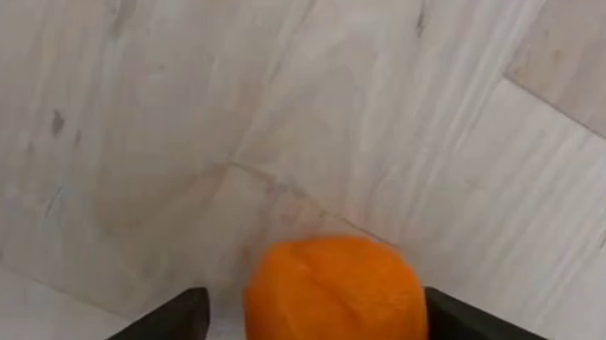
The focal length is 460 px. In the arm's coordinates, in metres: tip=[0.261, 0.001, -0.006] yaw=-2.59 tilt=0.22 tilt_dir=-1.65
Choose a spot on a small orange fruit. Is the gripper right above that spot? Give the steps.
Small orange fruit: at (334, 330)
Where the gripper would land: (306, 306)
Error right in the image ~ 0.000 m
Error up in the image ~ 0.004 m
Image right, in the arm's axes = (cos(yaw), sin(yaw)) = (cos(-2.59), sin(-2.59)) = (-0.852, -0.524)
Image up, in the arm's axes = (-sin(yaw), cos(yaw)) = (0.524, -0.852)
Move = error right * image right + error up * image up = 0.000 * (-0.852, -0.524) + 0.004 * (0.524, -0.852) = (0.002, -0.003) m
Goal = tip + move = (0.261, 0.001) + (0.002, -0.003) = (0.263, -0.002) m
Distance to move = sqrt(0.002**2 + (-0.003)**2) = 0.004 m
Lined up (within 0.02 m)? 0.004 < 0.02, so yes
